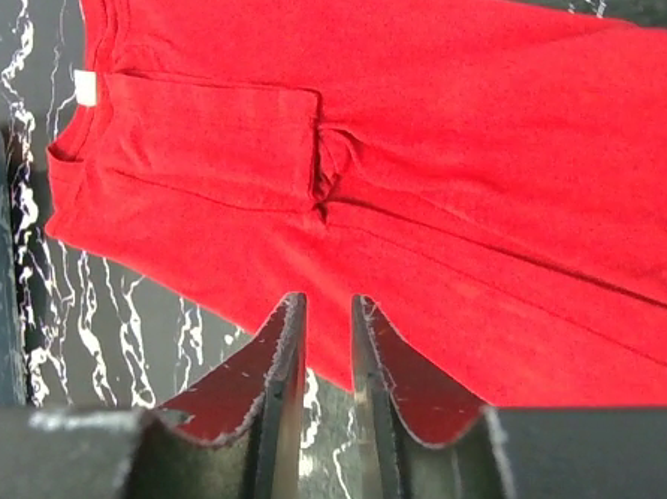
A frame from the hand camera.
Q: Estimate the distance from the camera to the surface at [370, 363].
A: 0.104m.
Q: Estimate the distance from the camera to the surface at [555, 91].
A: 0.288m.
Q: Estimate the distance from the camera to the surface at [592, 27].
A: 0.280m.
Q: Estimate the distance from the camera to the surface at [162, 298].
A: 0.452m.
